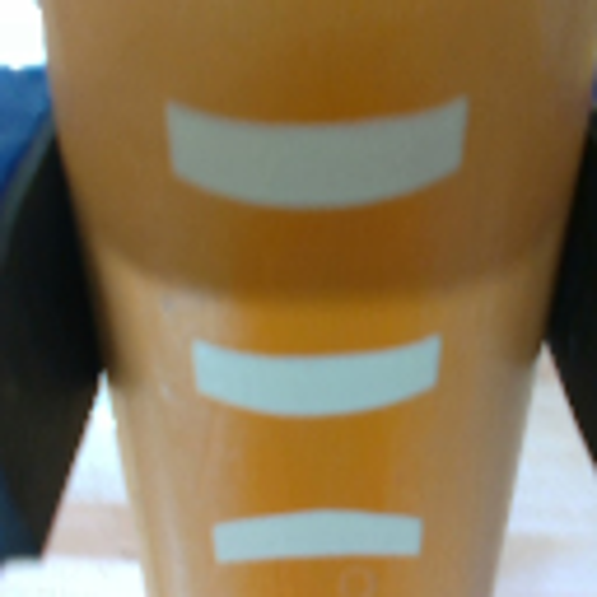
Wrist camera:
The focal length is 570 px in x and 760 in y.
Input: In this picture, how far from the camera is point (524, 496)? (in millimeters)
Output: 274 mm
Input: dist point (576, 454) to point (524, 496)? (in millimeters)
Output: 28 mm
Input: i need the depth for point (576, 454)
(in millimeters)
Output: 260 mm
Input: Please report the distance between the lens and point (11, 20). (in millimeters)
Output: 309 mm
